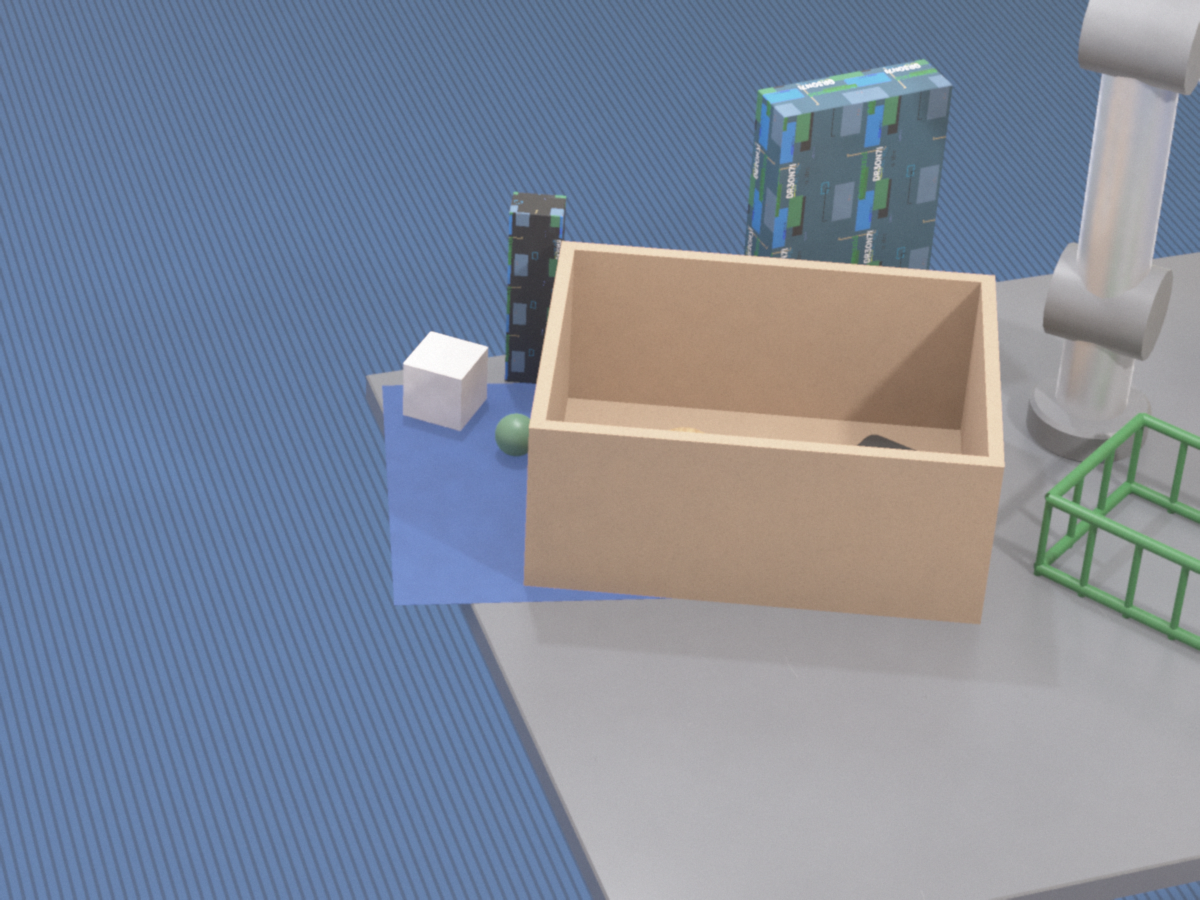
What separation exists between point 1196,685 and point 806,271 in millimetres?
523

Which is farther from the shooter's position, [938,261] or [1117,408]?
[938,261]

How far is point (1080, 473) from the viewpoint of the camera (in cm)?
259.9

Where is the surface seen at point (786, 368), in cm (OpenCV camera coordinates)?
(17.5, -7.7, 276.8)

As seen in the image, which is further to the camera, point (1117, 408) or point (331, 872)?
point (331, 872)

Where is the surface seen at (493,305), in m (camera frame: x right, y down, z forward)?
(-0.159, -0.215, 4.381)

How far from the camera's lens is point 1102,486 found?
105.08 inches

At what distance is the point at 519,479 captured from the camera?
2.71 meters

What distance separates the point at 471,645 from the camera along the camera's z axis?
3740 mm

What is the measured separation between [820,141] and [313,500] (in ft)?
4.68

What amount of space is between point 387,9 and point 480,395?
246.2 centimetres

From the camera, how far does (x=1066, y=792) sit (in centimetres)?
239.1

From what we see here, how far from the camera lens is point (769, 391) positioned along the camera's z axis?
278.5 cm

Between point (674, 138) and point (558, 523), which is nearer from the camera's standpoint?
point (558, 523)

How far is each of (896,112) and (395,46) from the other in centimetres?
239.2

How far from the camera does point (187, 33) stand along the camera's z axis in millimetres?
5027

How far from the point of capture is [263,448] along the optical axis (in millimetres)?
4064
